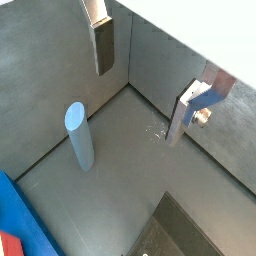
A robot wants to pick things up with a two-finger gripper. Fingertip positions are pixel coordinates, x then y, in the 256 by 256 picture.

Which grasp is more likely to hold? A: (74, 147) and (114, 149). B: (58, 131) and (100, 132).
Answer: B

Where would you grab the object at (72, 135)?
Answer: [[64, 131], [94, 131]]

